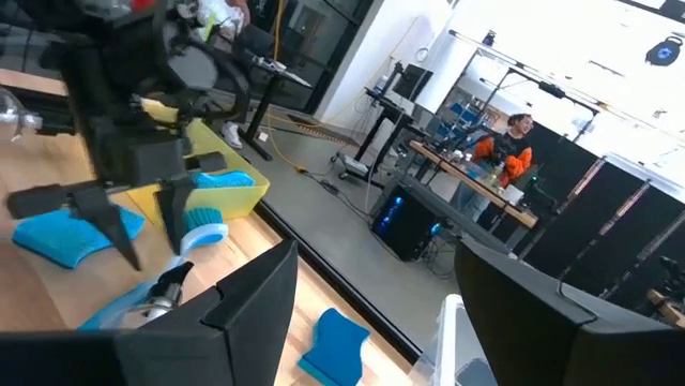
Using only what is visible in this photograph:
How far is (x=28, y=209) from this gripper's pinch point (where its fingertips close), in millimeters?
303

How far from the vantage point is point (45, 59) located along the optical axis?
1.019 ft

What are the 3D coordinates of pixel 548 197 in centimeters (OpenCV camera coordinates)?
(171.5, 4.6, 296.5)

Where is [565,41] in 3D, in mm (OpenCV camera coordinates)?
(2730, -1905, 4330)

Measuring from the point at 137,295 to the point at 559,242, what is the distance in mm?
4905

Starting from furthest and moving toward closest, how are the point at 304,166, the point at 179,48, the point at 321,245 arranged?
the point at 304,166 > the point at 321,245 > the point at 179,48

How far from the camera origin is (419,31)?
203.23 inches

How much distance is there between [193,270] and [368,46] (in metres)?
5.252

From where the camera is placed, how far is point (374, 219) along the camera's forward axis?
317.7 cm

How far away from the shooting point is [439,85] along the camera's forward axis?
5137 millimetres

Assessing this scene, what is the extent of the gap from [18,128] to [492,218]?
3.097 metres

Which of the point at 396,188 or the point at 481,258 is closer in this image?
the point at 481,258

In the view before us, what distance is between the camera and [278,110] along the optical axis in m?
5.009

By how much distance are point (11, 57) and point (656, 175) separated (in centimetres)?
595.7

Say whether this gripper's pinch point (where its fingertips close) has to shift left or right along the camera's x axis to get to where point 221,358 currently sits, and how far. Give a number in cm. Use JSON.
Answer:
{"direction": "left", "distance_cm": 3.1}

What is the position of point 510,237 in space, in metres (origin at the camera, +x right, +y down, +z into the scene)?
(1.353, 0.378, 2.906)

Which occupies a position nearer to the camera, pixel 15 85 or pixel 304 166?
pixel 15 85

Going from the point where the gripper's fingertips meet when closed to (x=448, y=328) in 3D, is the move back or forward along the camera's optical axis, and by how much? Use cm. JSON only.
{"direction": "forward", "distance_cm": 19.3}

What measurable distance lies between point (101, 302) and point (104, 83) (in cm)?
20.1

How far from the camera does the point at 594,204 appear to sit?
4088mm

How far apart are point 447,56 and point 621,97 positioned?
2.222 meters

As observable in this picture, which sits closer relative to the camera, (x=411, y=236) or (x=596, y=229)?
(x=411, y=236)

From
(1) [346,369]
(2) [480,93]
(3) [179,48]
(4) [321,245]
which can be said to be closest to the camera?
(3) [179,48]

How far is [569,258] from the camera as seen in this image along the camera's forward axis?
423.2 cm

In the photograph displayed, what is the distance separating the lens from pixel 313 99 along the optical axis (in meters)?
5.510

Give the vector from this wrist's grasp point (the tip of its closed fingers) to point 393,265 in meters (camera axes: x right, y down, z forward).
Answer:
(0.344, 0.566, 2.680)

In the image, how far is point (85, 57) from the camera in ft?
0.953
